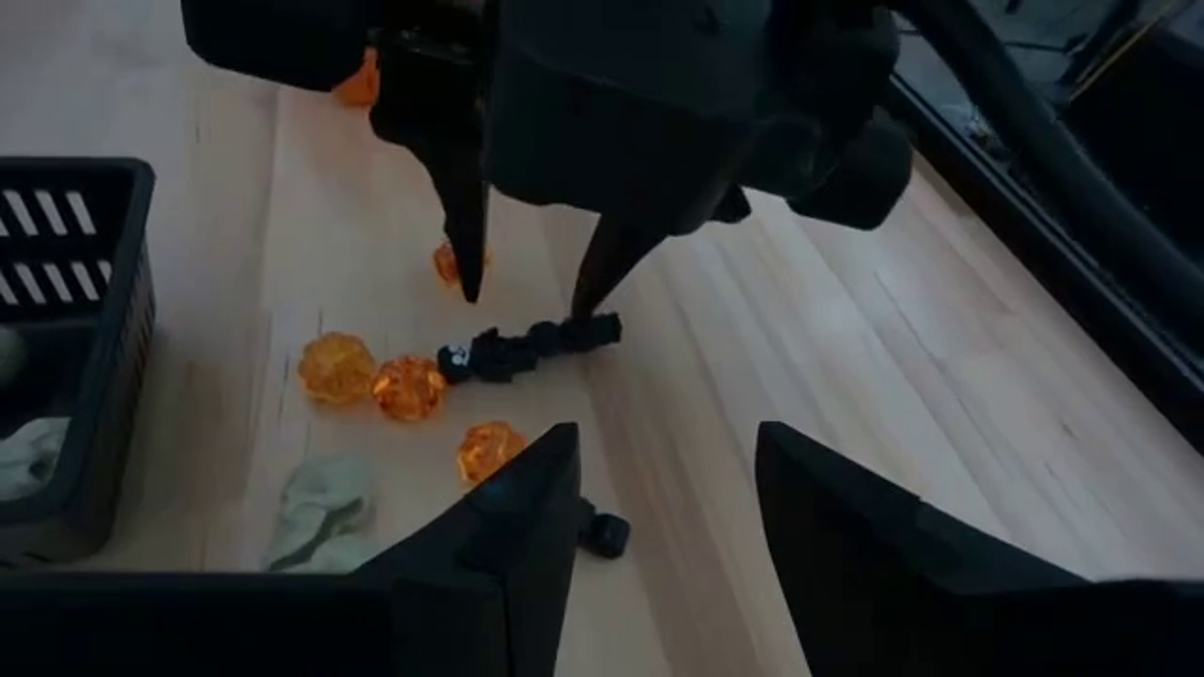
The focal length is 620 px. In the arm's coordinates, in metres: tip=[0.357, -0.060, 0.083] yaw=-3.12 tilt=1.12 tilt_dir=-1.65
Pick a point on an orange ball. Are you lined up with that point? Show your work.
Orange ball: at (411, 384)
Where the gripper would land if lowered vertically: (577, 617)
Gap right in the picture ≈ -0.061 m
Gap up in the picture ≈ 0.066 m
Picture right, in the arm's axes = (cos(yaw), sin(yaw)) = (cos(-3.12), sin(-3.12)) = (-1.000, -0.022)
Picture up, in the arm's axes = (-sin(yaw), cos(yaw)) = (0.022, -1.000)
Move = gap right × picture right + gap up × picture up = -0.061 × (-1.000, -0.022) + 0.066 × (0.022, -1.000) = (0.062, -0.065) m
New position = tip + move = (0.357, -0.060) + (0.062, -0.065) = (0.419, -0.125) m
Distance to move = √(0.062² + (-0.065)²) = 0.090 m
Lined up (within 0.02 m)? 0.090 ≥ 0.02, so no
